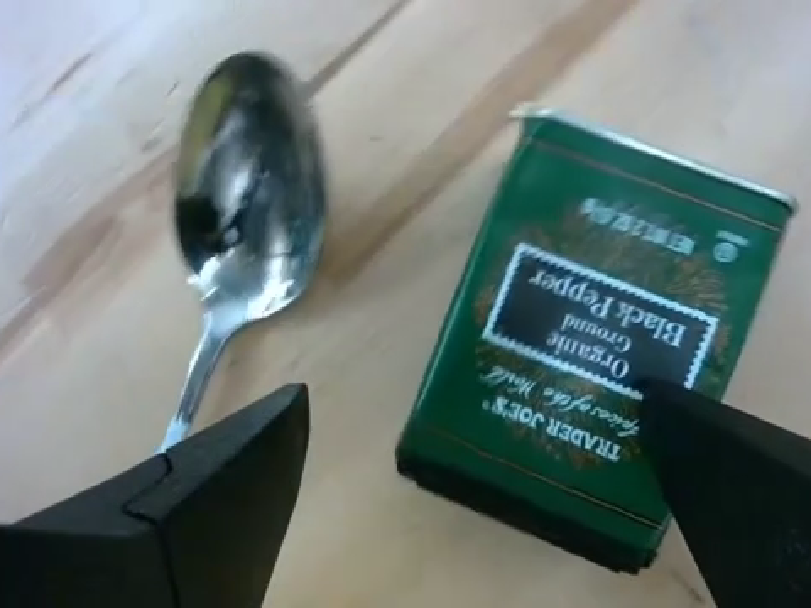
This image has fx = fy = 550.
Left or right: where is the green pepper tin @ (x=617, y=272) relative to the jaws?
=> right
